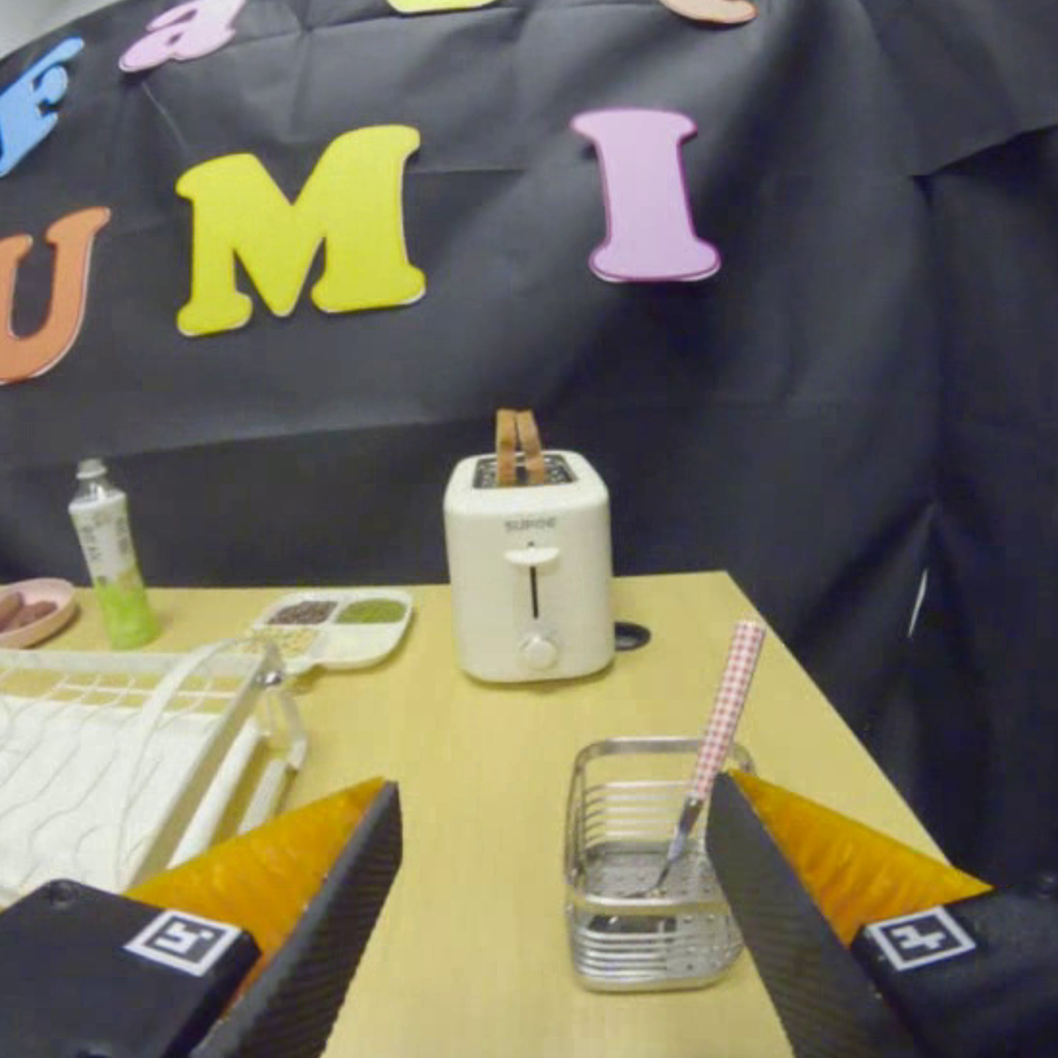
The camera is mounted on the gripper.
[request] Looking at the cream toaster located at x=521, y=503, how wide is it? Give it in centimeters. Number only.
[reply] 11.5
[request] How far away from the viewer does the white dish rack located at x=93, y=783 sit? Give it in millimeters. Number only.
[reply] 306
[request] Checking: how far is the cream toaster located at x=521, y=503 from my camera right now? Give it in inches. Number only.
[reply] 16.8
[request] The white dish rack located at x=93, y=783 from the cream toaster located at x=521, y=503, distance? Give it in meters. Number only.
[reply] 0.391
